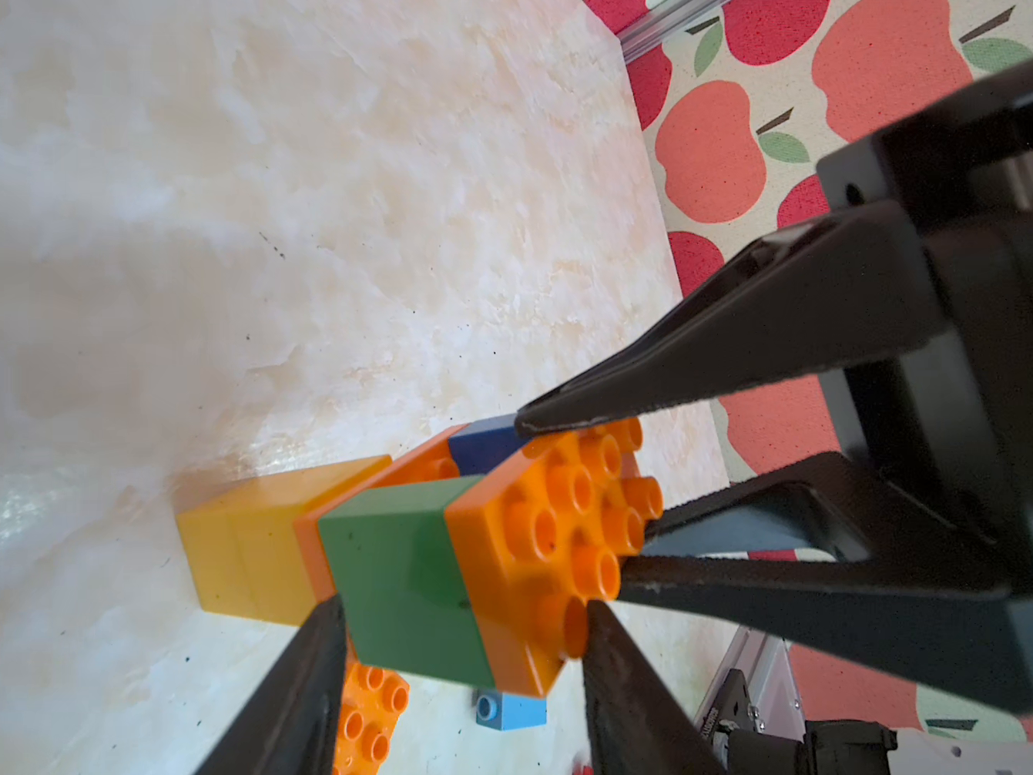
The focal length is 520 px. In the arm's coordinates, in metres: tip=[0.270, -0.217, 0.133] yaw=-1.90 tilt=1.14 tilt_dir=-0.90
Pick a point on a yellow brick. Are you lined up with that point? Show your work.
Yellow brick: pixel (238, 538)
Spot straight below the gripper: (438, 618)
Gap right in the picture ≈ -0.002 m
Gap up in the picture ≈ 0.016 m
Picture right, in the arm's axes = (cos(yaw), sin(yaw)) = (cos(-1.90), sin(-1.90)) = (-0.323, -0.946)
Picture up, in the arm's axes = (-sin(yaw), cos(yaw)) = (0.946, -0.323)
Move = gap right * picture right + gap up * picture up = -0.002 * (-0.323, -0.946) + 0.016 * (0.946, -0.323) = (0.016, -0.003) m
Goal = tip + move = (0.270, -0.217) + (0.016, -0.003) = (0.286, -0.220) m
Distance to move = sqrt(0.016^2 + (-0.003)^2) = 0.016 m
Lined up (within 0.02 m)? 0.016 < 0.02, so yes
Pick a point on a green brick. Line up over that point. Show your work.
Green brick: pixel (387, 541)
Spot straight below the gripper: (438, 618)
Gap right in the picture ≈ -0.009 m
Gap up in the picture ≈ 0.013 m
Picture right, in the arm's axes = (cos(yaw), sin(yaw)) = (cos(-1.90), sin(-1.90)) = (-0.323, -0.946)
Picture up, in the arm's axes = (-sin(yaw), cos(yaw)) = (0.946, -0.323)
Move = gap right * picture right + gap up * picture up = -0.009 * (-0.323, -0.946) + 0.013 * (0.946, -0.323) = (0.015, 0.004) m
Goal = tip + move = (0.270, -0.217) + (0.015, 0.004) = (0.285, -0.213) m
Distance to move = sqrt(0.015^2 + 0.004^2) = 0.016 m
Lined up to begin with (within 0.02 m)? 0.016 < 0.02, so yes
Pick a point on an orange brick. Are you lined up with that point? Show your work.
Orange brick: pixel (546, 525)
Spot straight below the gripper: (438, 618)
Gap right in the picture ≈ 0.003 m
Gap up in the picture ≈ 0.015 m
Picture right, in the arm's axes = (cos(yaw), sin(yaw)) = (cos(-1.90), sin(-1.90)) = (-0.323, -0.946)
Picture up, in the arm's axes = (-sin(yaw), cos(yaw)) = (0.946, -0.323)
Move = gap right * picture right + gap up * picture up = 0.003 * (-0.323, -0.946) + 0.015 * (0.946, -0.323) = (0.013, -0.008) m
Goal = tip + move = (0.270, -0.217) + (0.013, -0.008) = (0.283, -0.225) m
Distance to move = sqrt(0.013^2 + (-0.008)^2) = 0.015 m
Lined up (within 0.02 m)? 0.015 < 0.02, so yes
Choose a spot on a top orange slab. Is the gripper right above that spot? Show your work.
Top orange slab: pixel (428, 464)
Spot straight below the gripper: (438, 618)
Gap right in the picture ≈ 0.020 m
Gap up in the picture ≈ 0.032 m
Picture right, in the arm's axes = (cos(yaw), sin(yaw)) = (cos(-1.90), sin(-1.90)) = (-0.323, -0.946)
Picture up, in the arm's axes = (-sin(yaw), cos(yaw)) = (0.946, -0.323)
Move = gap right * picture right + gap up * picture up = 0.020 * (-0.323, -0.946) + 0.032 * (0.946, -0.323) = (0.024, -0.029) m
Goal = tip + move = (0.270, -0.217) + (0.024, -0.029) = (0.294, -0.246) m
Distance to move = sqrt(0.024^2 + (-0.029)^2) = 0.038 m
Lined up (within 0.02 m)? 0.038 >= 0.02, so no
